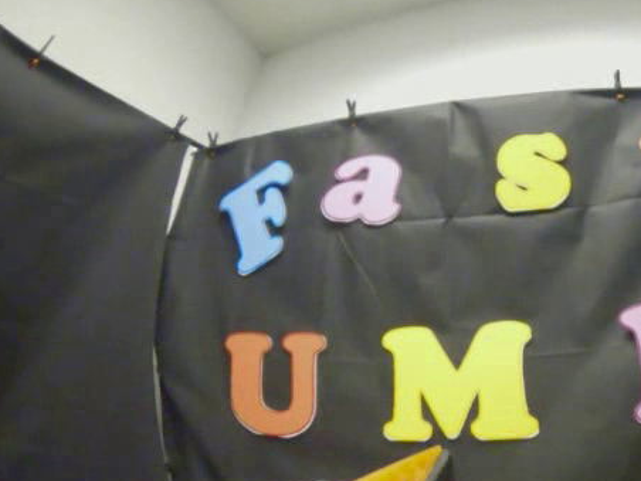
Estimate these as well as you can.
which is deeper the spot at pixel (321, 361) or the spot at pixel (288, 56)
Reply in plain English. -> Between the spot at pixel (288, 56) and the spot at pixel (321, 361), the one that lies farther from the camera is the spot at pixel (288, 56).
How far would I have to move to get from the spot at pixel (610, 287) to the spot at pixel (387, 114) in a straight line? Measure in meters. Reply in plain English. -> As the crow flies, the spot at pixel (610, 287) to the spot at pixel (387, 114) is 0.88 m.
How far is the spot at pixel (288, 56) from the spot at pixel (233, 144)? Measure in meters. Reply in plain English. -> The 3D distance between the spot at pixel (288, 56) and the spot at pixel (233, 144) comes to 1.34 m.
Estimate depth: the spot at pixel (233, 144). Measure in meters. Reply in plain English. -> From the viewpoint of this photo, the spot at pixel (233, 144) is 1.61 m away.
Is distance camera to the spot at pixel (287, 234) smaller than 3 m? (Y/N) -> Y.
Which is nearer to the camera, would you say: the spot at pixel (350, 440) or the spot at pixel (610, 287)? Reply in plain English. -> Of the spot at pixel (350, 440) and the spot at pixel (610, 287), the shallower in depth is the spot at pixel (610, 287).
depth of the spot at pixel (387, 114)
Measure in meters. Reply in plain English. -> In camera coordinates, the spot at pixel (387, 114) has a depth of 1.37 m.
